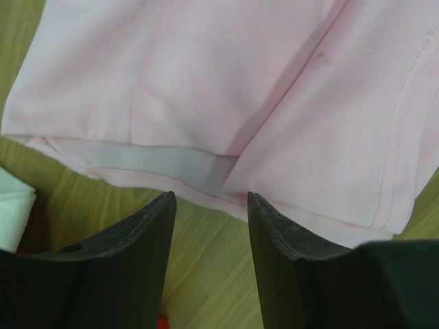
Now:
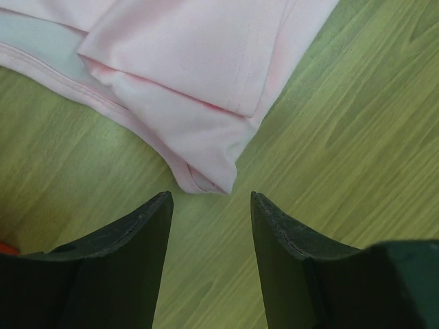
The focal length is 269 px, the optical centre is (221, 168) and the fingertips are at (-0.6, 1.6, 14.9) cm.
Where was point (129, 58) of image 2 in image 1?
[265, 184]
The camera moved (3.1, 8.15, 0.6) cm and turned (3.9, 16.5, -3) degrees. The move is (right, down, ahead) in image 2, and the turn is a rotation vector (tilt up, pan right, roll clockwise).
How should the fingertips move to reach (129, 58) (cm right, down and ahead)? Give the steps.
Match in image 1: (265, 184)
Lens distortion: small
Without the rotation = (265, 184) rotated by (-3.9, -16.5, 3) degrees = (186, 203)
Parallax in y = 203 - 58 = 145 px
Pixels from centre = 203 - 168 = 35 px
Depth = (focal length * move down - pixels from centre * move ahead) / parallax = (269 * 8.15 - 35 * 0.6) / 145 = (2192.35 - 21) / 145 = 2171.35 / 145 = 15.0 cm
Right of the camera = (x - centre x) * depth / focal length = (129 - 221) * 15.0 / 269 = -5.1 cm
Down from the camera = (y - centre y) * depth / focal length = (58 - 168) * 15.0 / 269 = -6.1 cm
Offset = (right, down, depth) - fingertips = (-5.1, -6.1, 15.0) - (-0.6, 1.6, 14.9) = (-4.5, -7.7, 0.1) cm
Between the fingers? no
